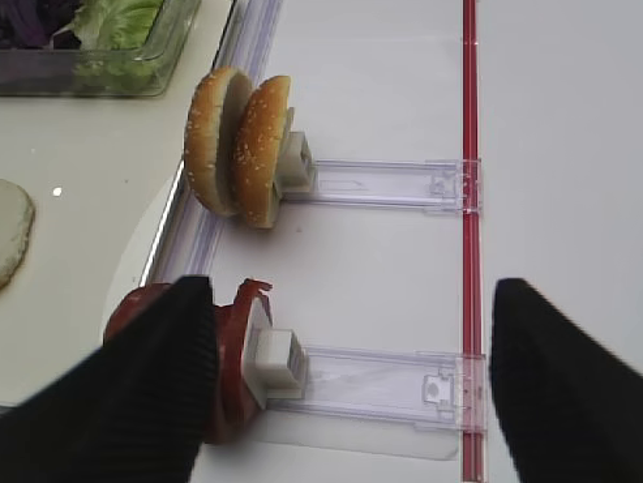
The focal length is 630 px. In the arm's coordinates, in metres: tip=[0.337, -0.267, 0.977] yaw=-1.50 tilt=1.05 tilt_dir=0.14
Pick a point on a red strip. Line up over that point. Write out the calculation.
Red strip: pixel (474, 440)
Going straight down, the gripper lands: below the image
Offset right in the image ≈ 0.036 m
Offset up in the image ≈ 0.035 m
Image right, in the arm's axes = (cos(yaw), sin(yaw)) = (cos(-1.50), sin(-1.50)) = (0.071, -0.997)
Image up, in the arm's axes = (-sin(yaw), cos(yaw)) = (0.997, 0.071)
Move = offset right * image right + offset up * image up = 0.036 * (0.071, -0.997) + 0.035 * (0.997, 0.071) = (0.037, -0.033) m
Target = tip + move = (0.337, -0.267) + (0.037, -0.033) = (0.374, -0.300) m
Distance to move = sqrt(0.037^2 + (-0.033)^2) = 0.050 m
Lined up to begin with (within 0.02 m)? 0.050 >= 0.02, so no
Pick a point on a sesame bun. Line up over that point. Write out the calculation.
Sesame bun: pixel (222, 94)
Going straight down, the gripper lands: below the image
Offset right in the image ≈ -0.087 m
Offset up in the image ≈ 0.191 m
Image right, in the arm's axes = (cos(yaw), sin(yaw)) = (cos(-1.50), sin(-1.50)) = (0.071, -0.997)
Image up, in the arm's axes = (-sin(yaw), cos(yaw)) = (0.997, 0.071)
Move = offset right * image right + offset up * image up = -0.087 * (0.071, -0.997) + 0.191 * (0.997, 0.071) = (0.184, 0.100) m
Target = tip + move = (0.337, -0.267) + (0.184, 0.100) = (0.521, -0.167) m
Distance to move = sqrt(0.184^2 + 0.100^2) = 0.209 m
Lined up to begin with (within 0.02 m)? 0.209 >= 0.02, so no
